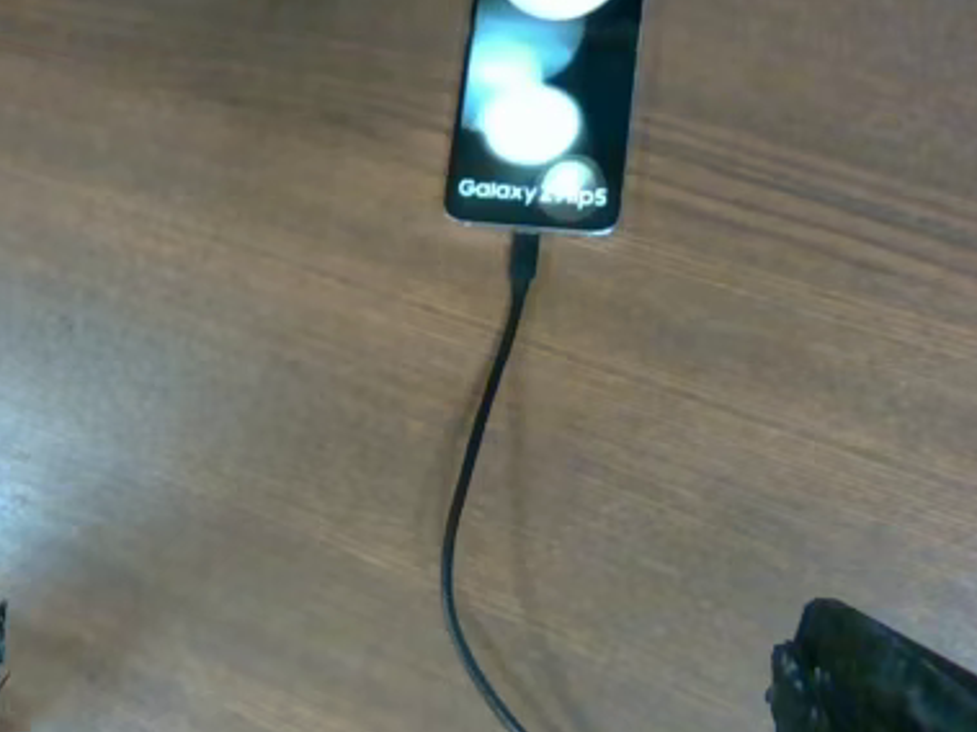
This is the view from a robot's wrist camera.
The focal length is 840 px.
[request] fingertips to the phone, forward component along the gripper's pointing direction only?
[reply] About 284 mm along the axis.
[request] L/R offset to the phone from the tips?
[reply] 61 mm right or so.
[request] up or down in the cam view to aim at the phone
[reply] Should be up.
